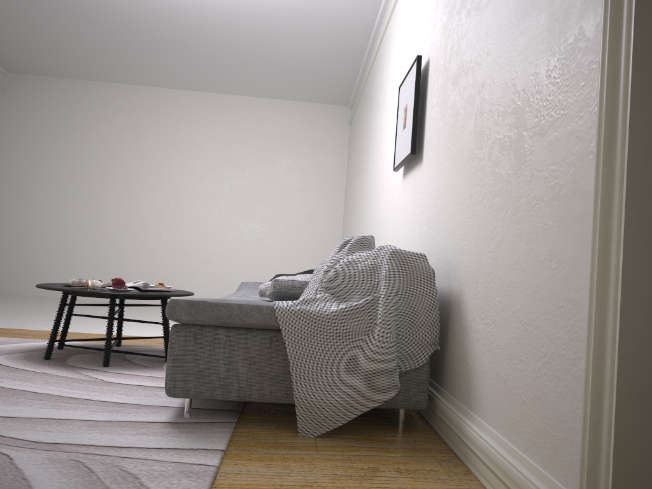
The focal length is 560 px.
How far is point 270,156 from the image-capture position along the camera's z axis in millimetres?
8527

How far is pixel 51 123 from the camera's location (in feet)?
27.1

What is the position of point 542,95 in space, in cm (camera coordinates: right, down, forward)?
(56, -43, 162)

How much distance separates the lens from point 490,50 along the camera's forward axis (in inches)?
83.7

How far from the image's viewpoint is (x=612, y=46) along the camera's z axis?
1229 mm

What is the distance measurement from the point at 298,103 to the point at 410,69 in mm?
5422

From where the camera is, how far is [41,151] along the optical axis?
27.0 ft

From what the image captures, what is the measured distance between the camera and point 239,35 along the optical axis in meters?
6.31

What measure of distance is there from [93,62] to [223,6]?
290 cm

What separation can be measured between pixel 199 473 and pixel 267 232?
687cm

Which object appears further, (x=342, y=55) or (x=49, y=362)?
(x=342, y=55)

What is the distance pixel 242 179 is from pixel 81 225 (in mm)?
2427

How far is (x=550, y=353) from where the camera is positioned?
1.45m

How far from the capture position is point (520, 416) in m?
1.60

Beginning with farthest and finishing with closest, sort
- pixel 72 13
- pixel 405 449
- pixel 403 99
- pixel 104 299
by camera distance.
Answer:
pixel 104 299
pixel 72 13
pixel 403 99
pixel 405 449

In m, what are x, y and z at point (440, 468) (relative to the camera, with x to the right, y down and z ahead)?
(0.31, 0.77, 1.93)

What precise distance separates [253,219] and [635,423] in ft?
25.0

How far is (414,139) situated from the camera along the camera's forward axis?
3202mm

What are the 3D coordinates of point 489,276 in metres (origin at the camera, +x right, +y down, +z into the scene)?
(0.49, 0.11, 1.95)

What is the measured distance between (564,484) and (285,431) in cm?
121

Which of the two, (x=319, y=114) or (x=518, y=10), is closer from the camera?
(x=518, y=10)

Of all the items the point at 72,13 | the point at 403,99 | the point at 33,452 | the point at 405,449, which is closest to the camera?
the point at 33,452

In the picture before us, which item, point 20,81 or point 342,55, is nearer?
point 342,55
